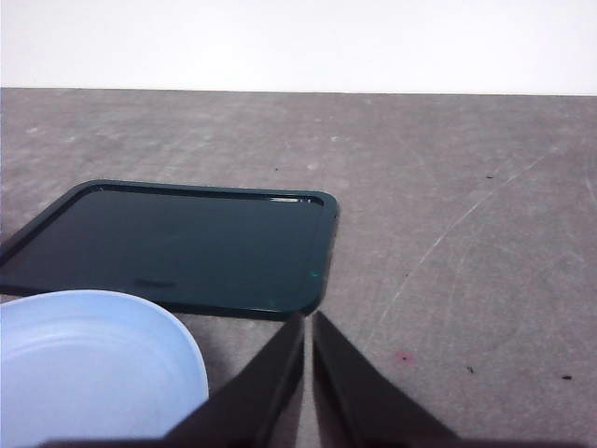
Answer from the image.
(1) From the camera, how far is the point at (283, 65)? (Unit: cm) Roughly is fine. Answer in a sentence.
Solution: In this image, the depth of the point at (283, 65) is roughly 69 centimetres.
(2) Quick one: the point at (383, 214) nearer the lens than the point at (270, 289)? Reply YES or NO.
Solution: NO
(3) Looking at this photo, what's the depth of the point at (559, 202)? (Unit: cm) Roughly is fine. Answer in a sentence.
Solution: The range from the camera to the point at (559, 202) is 40 centimetres.
